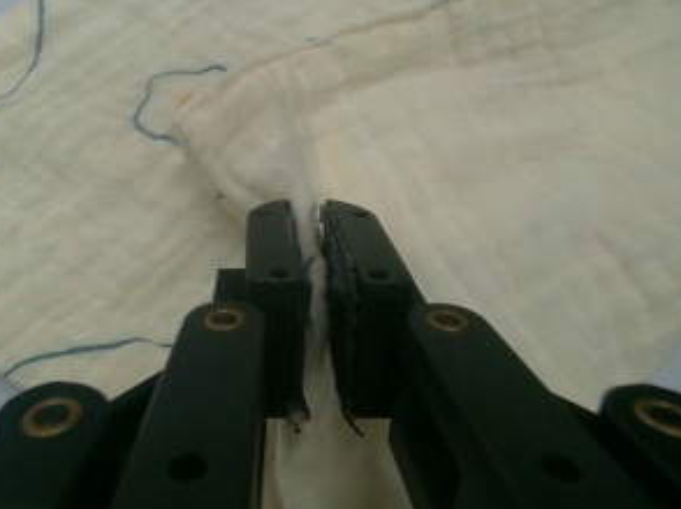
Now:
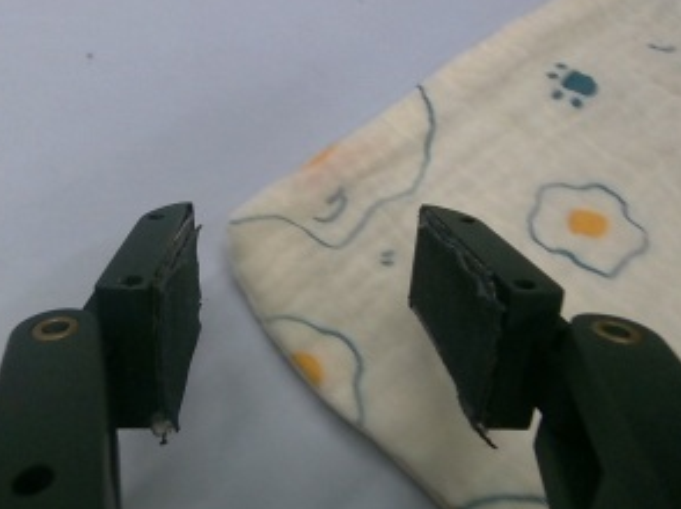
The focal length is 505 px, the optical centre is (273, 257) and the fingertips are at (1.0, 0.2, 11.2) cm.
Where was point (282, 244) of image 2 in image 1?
out of view
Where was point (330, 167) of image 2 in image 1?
out of view
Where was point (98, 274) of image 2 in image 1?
out of view
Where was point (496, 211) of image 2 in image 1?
[101, 108]
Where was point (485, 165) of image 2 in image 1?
[97, 62]
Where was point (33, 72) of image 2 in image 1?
out of view
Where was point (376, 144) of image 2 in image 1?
out of view
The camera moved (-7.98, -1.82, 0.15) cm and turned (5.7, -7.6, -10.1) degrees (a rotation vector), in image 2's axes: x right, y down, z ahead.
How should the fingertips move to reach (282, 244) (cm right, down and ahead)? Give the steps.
Match in image 1: out of view, so can't triangulate
Depth by eye: about 12.9 cm
Right of the camera = (x - centre x) * depth / focal length = (282 - 273) * 12.9 / 505 = 0.2 cm
Down from the camera = (y - centre y) * depth / focal length = (244 - 257) * 12.9 / 505 = -0.3 cm
From the fingertips = (right, down, depth) - fingertips = (0.2, -0.3, 12.9) - (1.0, 0.2, 11.2) = (-0.8, -0.5, 1.7) cm
If I closed now, would that point be between the fingertips? no
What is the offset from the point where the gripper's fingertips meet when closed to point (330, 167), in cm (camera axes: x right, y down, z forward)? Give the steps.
Match in image 1: out of view, so can't triangulate
Depth by eye: about 14.0 cm
Right of the camera = (x - centre x) * depth / focal length = (330 - 273) * 14.0 / 505 = 1.6 cm
Down from the camera = (y - centre y) * depth / focal length = (167 - 257) * 14.0 / 505 = -2.5 cm
From the fingertips = (right, down, depth) - fingertips = (1.6, -2.5, 14.0) - (1.0, 0.2, 11.2) = (0.6, -2.7, 2.8) cm
If I closed now, would that point be between the fingertips? no
